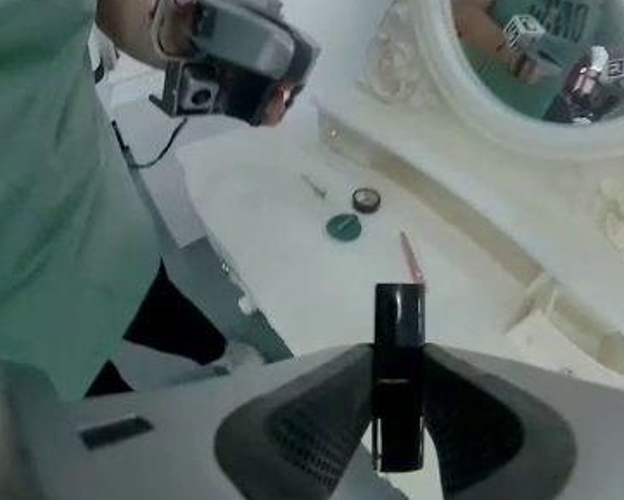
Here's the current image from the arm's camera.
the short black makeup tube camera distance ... 10.5 cm
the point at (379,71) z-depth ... 45.7 cm
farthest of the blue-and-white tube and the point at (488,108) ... not in this picture
